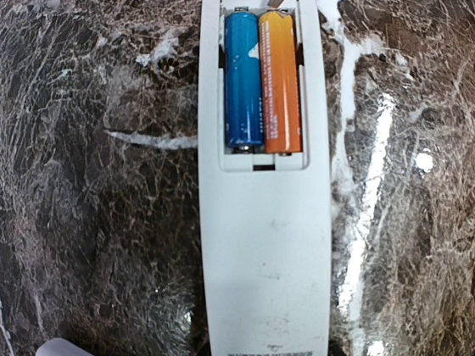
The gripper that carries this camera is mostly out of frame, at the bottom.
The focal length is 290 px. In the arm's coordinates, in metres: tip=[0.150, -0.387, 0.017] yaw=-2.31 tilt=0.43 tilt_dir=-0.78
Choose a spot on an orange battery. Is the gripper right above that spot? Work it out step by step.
Orange battery: at (277, 52)
Spot straight below the gripper: (271, 355)
Offset right in the picture: about 0.002 m
Offset up in the picture: about 0.095 m
Picture right, in the arm's axes = (cos(yaw), sin(yaw)) = (cos(-2.31), sin(-2.31)) = (-0.674, -0.739)
Picture up, in the arm's axes = (-sin(yaw), cos(yaw)) = (0.739, -0.674)
Move = offset right * picture right + offset up * picture up = 0.002 * (-0.674, -0.739) + 0.095 * (0.739, -0.674) = (0.069, -0.066) m
New position = tip + move = (0.150, -0.387) + (0.069, -0.066) = (0.219, -0.453) m
Length of the move = sqrt(0.069^2 + (-0.066)^2) = 0.095 m
Lined up (within 0.02 m)? 0.095 >= 0.02, so no
